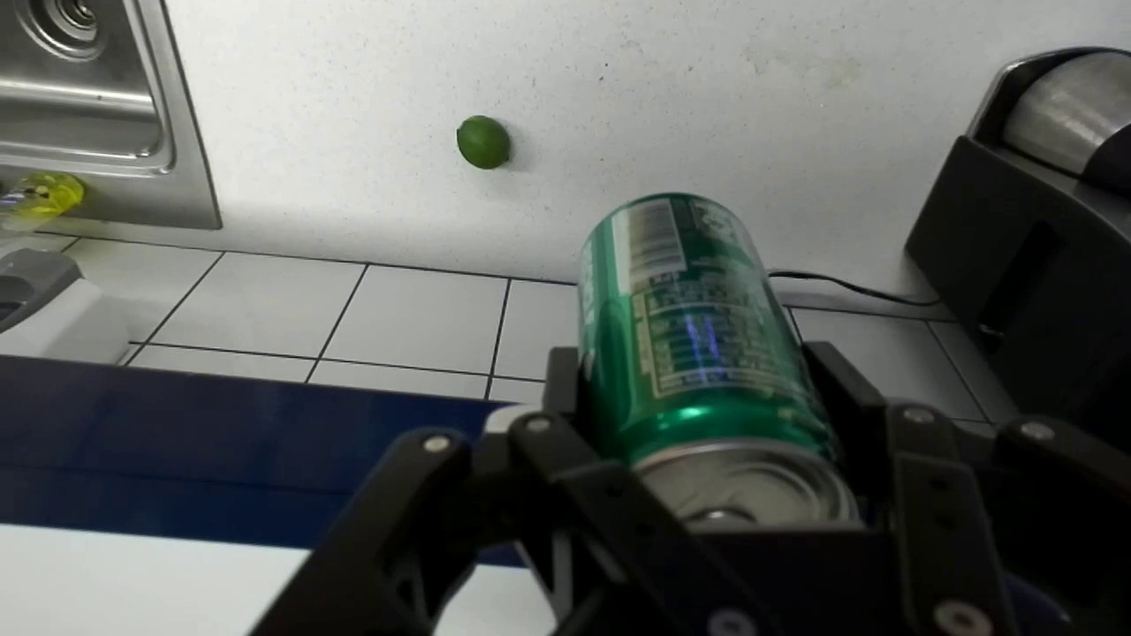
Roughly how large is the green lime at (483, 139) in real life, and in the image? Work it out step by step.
Physical size ≈ 6.0 cm
Edges: (483, 116), (483, 168)
Size in pixels = 168 − 116 = 52 px
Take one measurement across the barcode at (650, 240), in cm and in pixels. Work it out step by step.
Physical size ≈ 1.3 cm
Edges: (629, 246), (678, 233)
Size in pixels = √((678 − 629)² + (246 − 233)²) = 51 px
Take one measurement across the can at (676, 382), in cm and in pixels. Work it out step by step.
Physical size ≈ 5.1 cm
Edges: (590, 415), (794, 337)
Size in pixels = √((794 − 590)² + (415 − 337)²) = 218 px
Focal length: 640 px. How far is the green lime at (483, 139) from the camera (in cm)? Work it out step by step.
Depth = focal length × physical size ÷ size in pixels = 640 × 6.0 ÷ 52 = 73.8 cm
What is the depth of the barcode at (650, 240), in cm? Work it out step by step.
Depth = focal length × physical size ÷ size in pixels = 640 × 1.3 ÷ 51 = 16.3 cm
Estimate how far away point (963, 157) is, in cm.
76.2
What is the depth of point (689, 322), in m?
0.141
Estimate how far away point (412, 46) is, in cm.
73.5
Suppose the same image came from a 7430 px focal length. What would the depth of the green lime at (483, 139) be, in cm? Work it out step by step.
Depth = focal length × physical size ÷ size in pixels = 7430 × 6.0 ÷ 52 = 857.3 cm
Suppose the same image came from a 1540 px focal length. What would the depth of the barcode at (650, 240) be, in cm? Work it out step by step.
Depth = focal length × physical size ÷ size in pixels = 1540 × 1.3 ÷ 51 = 39.3 cm
